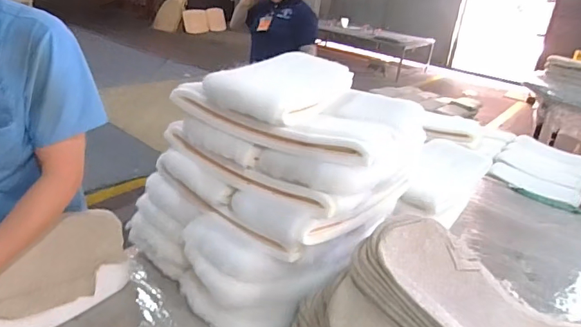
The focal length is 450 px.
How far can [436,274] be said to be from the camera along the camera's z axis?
2.926 feet

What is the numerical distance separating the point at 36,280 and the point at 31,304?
0.158 feet

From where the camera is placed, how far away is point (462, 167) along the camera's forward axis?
1.547 meters

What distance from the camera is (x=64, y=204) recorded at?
88.3 centimetres

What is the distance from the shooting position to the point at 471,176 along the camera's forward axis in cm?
154.4

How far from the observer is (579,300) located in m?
1.421

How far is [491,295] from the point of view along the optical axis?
907 millimetres

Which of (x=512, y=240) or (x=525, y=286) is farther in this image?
(x=512, y=240)

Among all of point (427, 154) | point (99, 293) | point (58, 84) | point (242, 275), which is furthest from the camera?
point (427, 154)

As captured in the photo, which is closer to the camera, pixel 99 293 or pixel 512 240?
pixel 99 293

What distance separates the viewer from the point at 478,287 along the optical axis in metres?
0.915

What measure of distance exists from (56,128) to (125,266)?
0.399m

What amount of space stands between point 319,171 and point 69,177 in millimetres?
485

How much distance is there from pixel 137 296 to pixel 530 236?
1278 mm

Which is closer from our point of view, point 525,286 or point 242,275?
point 242,275

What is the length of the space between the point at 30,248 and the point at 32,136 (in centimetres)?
21.4

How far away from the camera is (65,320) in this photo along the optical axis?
96.6cm

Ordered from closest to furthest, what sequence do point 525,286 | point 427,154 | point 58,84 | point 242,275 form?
point 58,84, point 242,275, point 525,286, point 427,154

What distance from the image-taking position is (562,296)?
1440 millimetres

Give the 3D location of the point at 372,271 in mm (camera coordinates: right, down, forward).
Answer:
(145, 191, 849)

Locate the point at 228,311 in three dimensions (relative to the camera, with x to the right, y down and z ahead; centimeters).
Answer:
(-12.6, 29.2, 93.5)

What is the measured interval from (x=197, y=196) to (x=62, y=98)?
13.82 inches

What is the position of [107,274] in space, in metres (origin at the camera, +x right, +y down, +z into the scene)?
(-0.414, 0.246, 1.028)
